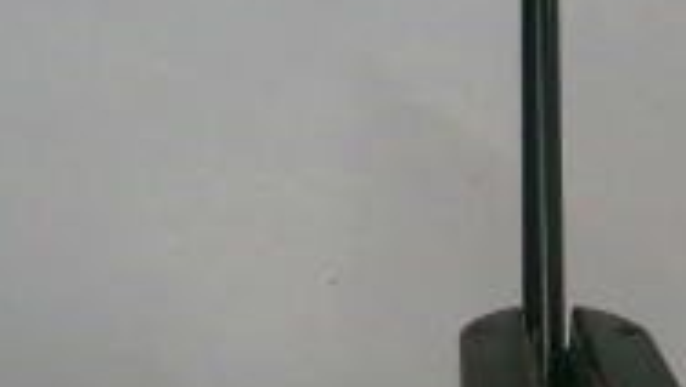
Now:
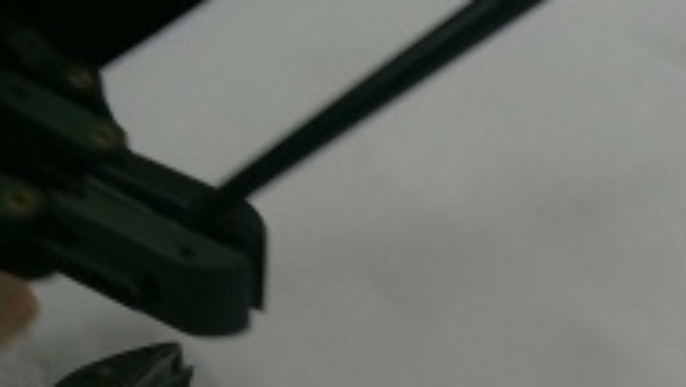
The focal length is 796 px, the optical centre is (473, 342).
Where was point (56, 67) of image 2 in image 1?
moved
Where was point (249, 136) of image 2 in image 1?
out of view
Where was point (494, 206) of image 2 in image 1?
out of view
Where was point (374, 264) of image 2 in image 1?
out of view
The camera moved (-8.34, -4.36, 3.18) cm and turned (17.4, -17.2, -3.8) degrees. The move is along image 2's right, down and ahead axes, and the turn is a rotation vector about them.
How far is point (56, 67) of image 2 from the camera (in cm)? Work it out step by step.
In image 1: it moved, so can't triangulate
Depth: about 19.0 cm
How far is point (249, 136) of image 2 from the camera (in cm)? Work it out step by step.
In image 1: out of view, so can't triangulate
Depth: about 36.6 cm
